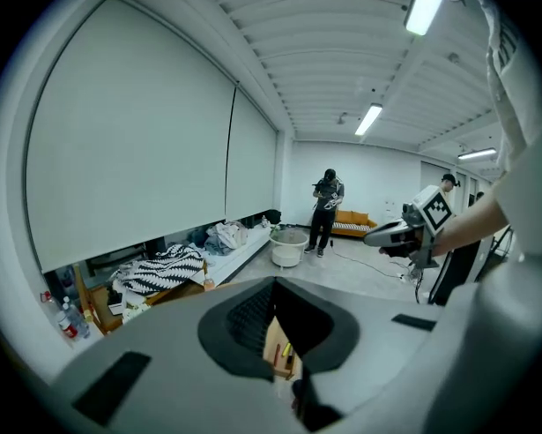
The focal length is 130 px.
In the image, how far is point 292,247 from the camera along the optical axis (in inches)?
80.06

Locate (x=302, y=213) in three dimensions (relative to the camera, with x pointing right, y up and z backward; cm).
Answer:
(93.3, 8.9, -386.2)

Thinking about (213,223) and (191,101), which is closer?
(191,101)

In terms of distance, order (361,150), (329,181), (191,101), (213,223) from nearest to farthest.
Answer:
(191,101) < (213,223) < (329,181) < (361,150)

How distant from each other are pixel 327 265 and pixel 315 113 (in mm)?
3140

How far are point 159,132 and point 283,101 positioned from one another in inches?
94.80

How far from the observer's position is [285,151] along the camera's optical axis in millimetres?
3054

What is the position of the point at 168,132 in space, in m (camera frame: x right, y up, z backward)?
(-0.809, 0.653, -0.794)

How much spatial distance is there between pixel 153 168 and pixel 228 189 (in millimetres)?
944

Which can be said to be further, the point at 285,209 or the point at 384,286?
the point at 285,209

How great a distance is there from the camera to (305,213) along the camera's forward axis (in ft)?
12.583

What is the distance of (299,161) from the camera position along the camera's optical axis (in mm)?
3686

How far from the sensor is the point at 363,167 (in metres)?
3.224

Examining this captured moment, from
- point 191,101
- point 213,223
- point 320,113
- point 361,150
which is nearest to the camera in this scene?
point 191,101

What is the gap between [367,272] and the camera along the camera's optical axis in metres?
1.799

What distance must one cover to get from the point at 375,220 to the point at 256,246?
350.0cm

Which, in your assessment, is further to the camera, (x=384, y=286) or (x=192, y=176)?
(x=384, y=286)

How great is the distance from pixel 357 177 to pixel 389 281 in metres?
2.880

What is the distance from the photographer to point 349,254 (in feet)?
7.888

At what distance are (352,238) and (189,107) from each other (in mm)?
4118

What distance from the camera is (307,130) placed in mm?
3369

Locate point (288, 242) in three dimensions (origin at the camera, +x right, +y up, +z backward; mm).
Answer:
(261, -376, -1960)

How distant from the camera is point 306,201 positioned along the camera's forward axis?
3776 millimetres
